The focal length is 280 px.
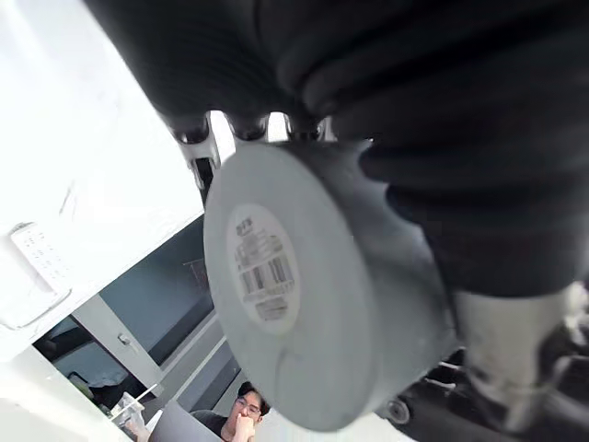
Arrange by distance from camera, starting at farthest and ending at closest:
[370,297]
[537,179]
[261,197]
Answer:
[261,197], [370,297], [537,179]

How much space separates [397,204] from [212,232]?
8.0 centimetres

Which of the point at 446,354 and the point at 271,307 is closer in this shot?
the point at 446,354

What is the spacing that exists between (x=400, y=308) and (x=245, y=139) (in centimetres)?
9.3

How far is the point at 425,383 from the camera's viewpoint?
8.8 centimetres

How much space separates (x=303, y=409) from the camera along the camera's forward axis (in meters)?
0.093

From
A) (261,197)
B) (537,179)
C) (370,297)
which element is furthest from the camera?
(261,197)

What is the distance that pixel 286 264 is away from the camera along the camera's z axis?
0.286 feet

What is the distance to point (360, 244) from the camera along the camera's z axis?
67mm

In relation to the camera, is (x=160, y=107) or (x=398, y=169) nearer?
(x=398, y=169)

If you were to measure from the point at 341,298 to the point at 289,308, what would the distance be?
24 millimetres

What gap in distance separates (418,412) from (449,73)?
0.314 feet

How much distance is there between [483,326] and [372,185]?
0.139ft

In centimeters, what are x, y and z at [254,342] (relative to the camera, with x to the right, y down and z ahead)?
(-1.9, 4.4, 10.7)

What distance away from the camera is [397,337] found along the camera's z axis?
0.234 ft

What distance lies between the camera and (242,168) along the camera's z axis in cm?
9.5

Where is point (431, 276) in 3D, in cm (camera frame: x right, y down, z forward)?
(3.2, 1.2, 7.0)

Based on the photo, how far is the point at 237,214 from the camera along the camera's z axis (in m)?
0.101

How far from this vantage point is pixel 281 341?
9.6cm

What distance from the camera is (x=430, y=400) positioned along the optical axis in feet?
0.281

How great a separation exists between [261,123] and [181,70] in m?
0.045

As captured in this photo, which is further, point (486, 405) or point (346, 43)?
point (486, 405)

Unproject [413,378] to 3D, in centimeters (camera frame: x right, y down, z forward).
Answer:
(3.1, 4.2, 7.8)
